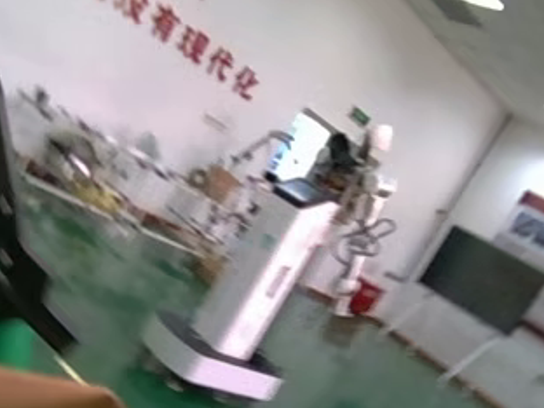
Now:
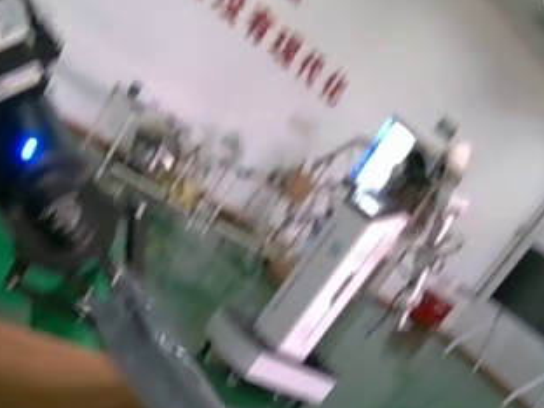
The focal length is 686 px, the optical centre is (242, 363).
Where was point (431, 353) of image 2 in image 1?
[367, 339]
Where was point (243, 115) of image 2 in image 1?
[156, 116]
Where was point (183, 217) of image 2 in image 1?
[107, 223]
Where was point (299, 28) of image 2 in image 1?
[205, 24]
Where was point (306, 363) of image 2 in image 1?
[248, 360]
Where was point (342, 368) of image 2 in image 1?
[283, 362]
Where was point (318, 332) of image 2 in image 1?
[259, 327]
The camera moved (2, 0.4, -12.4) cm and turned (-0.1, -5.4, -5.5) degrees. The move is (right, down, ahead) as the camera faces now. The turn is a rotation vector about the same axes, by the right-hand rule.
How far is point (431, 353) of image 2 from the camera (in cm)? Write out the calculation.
Same point in image 1: (367, 339)
Lens distortion: small
With the camera's turn undone = (367, 339) rotated by (0.1, 5.4, 5.5) degrees = (437, 353)
Disparity in x = 437 - 431 = 6 px, too small to triangulate
Depth ≈ 774.3 cm
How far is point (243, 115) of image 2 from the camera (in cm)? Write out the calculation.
Same point in image 1: (156, 116)
Lens distortion: small
With the camera's turn undone = (156, 116) rotated by (0.1, 5.4, 5.5) degrees = (245, 112)
Disparity in y = 112 - 115 = -3 px, too small to triangulate
Depth ≈ 707.3 cm
